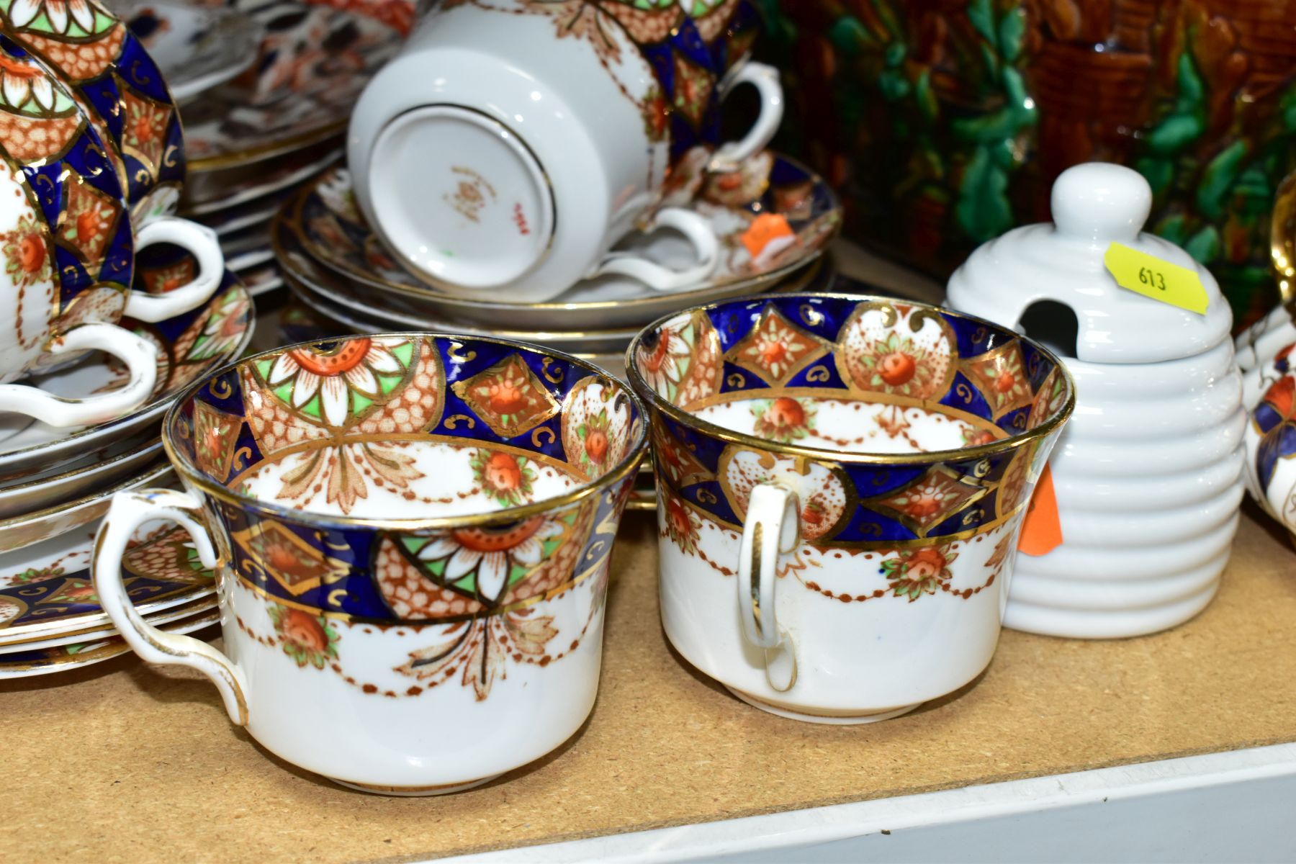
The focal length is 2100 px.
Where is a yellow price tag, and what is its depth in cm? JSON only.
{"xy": [1156, 277], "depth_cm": 44.4}
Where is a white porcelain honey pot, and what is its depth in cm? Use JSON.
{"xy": [1122, 415], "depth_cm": 44.5}
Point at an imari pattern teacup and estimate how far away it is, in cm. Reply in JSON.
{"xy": [398, 551], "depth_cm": 36.9}
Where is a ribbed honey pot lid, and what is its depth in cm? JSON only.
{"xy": [1086, 273], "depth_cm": 44.7}
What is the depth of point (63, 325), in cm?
43.6
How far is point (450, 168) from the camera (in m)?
0.51
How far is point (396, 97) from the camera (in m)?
0.50
